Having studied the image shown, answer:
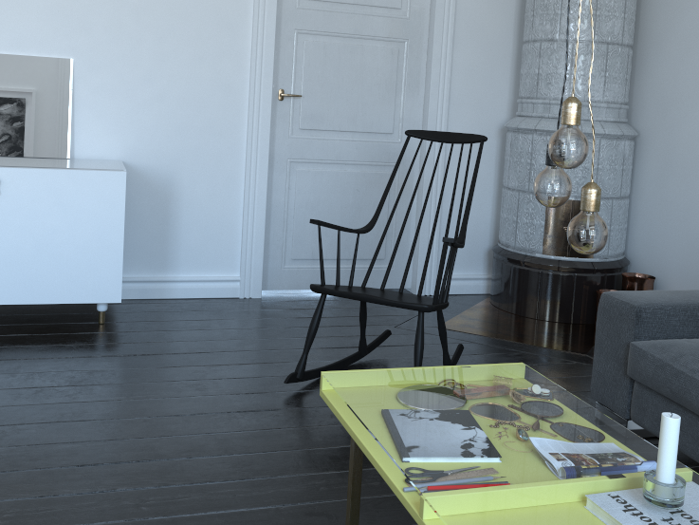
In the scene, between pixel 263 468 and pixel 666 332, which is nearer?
pixel 263 468

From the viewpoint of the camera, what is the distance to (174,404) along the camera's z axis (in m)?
3.06

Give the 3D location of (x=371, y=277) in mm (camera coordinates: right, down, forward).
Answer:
(128, 85, 4943)

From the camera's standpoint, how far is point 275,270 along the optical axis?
4755mm

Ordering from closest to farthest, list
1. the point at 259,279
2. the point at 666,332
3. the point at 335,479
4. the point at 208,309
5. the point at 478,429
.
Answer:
the point at 335,479, the point at 666,332, the point at 208,309, the point at 259,279, the point at 478,429

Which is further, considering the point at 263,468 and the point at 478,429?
the point at 478,429

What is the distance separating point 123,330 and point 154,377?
66cm

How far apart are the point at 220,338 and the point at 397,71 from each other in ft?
6.21

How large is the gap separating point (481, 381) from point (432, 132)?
708 cm

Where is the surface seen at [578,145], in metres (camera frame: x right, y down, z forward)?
(0.42, -0.21, 1.50)

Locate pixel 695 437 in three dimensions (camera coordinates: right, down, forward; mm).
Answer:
(1060, 530, 2619)

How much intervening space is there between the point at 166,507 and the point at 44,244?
6.02 ft

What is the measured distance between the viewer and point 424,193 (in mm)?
4847

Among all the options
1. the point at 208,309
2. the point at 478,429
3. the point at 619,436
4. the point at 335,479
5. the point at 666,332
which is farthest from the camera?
the point at 619,436

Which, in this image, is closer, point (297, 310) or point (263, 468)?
point (263, 468)

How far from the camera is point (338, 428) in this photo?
2929mm

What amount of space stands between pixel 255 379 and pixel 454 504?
7.21 meters

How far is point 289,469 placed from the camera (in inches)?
102

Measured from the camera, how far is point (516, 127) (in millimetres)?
4548

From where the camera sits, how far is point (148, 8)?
13.8 ft

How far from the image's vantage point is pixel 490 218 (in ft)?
16.5

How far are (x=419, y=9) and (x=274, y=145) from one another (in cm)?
116

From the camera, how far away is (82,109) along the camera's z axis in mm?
4217
